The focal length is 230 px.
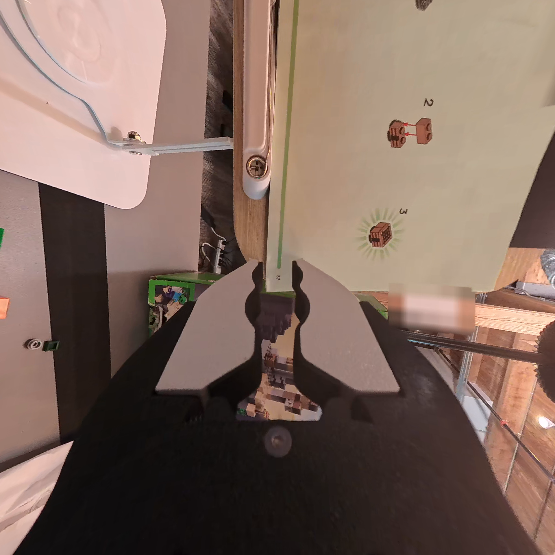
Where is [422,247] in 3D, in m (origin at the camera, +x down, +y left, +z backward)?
(-0.021, -0.098, -0.158)

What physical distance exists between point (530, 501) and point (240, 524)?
5.043 m

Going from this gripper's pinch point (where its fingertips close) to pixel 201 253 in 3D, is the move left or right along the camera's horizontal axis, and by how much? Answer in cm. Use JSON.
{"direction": "left", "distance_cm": 49.1}

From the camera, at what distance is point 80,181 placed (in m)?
0.193

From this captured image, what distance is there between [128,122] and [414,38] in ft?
0.778

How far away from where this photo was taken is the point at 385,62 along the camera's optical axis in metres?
0.120

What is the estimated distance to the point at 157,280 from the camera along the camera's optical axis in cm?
26.4

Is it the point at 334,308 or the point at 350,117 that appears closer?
the point at 334,308

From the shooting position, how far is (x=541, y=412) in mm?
2836

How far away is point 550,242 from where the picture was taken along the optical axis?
172 millimetres

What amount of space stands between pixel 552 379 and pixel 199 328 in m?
1.644

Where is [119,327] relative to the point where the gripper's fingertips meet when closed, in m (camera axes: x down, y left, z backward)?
(0.061, 0.169, -0.105)

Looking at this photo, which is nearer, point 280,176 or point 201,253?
point 280,176

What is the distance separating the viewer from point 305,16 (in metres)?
0.109

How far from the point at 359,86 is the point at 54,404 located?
32.3 cm

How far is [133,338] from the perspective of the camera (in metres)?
0.268

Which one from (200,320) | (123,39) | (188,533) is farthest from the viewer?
(123,39)

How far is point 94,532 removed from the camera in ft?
0.125

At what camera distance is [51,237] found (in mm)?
183

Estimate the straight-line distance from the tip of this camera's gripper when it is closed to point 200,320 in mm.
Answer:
70

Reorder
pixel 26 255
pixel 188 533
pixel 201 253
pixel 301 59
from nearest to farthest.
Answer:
pixel 188 533 → pixel 301 59 → pixel 26 255 → pixel 201 253

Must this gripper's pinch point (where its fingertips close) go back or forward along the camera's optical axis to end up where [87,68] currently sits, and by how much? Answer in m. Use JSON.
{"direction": "forward", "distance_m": 0.036}

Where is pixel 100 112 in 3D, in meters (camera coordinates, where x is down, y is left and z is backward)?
(-0.139, 0.149, -0.197)

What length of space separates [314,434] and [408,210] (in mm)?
145

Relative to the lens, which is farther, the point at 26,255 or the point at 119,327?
the point at 119,327

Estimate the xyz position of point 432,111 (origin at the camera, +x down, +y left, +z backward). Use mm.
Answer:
(-93, -87, -130)

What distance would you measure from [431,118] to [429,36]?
0.037 m
